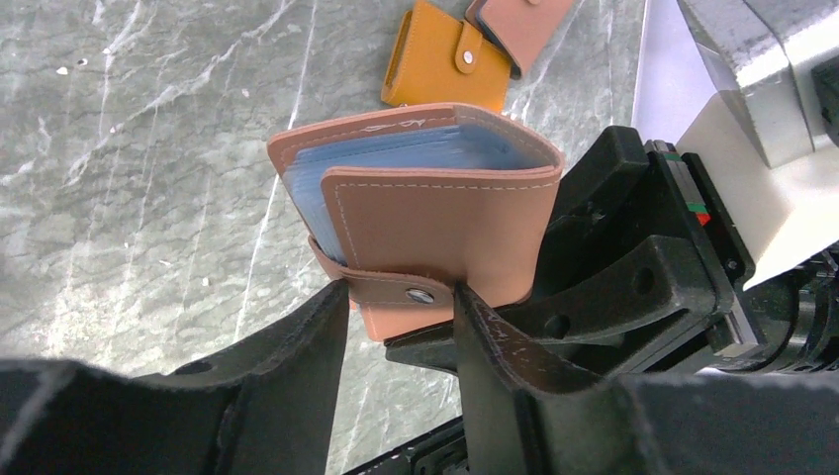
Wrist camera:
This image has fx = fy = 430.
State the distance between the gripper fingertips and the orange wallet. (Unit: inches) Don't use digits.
nine inches
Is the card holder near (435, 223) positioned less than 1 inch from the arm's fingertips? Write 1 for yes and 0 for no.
0
